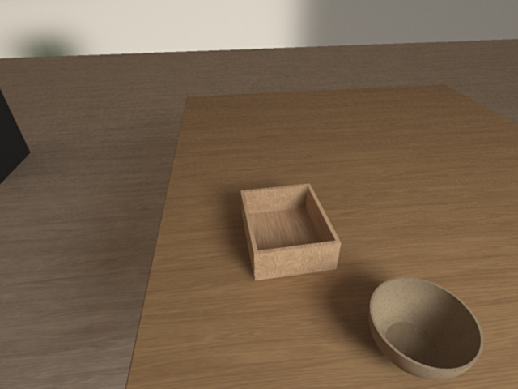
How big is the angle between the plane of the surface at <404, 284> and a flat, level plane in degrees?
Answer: 84°
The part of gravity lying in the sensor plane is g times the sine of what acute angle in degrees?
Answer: 54°
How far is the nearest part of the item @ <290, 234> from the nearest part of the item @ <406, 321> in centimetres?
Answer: 8.5 cm
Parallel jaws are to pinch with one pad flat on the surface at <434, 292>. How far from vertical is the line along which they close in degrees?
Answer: 83°
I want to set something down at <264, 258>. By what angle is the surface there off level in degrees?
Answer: 90°
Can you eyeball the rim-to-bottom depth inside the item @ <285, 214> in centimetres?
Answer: 5.0 cm
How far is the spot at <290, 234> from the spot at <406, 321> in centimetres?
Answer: 21.9 cm
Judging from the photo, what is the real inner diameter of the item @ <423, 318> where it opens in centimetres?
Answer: 11.3 cm
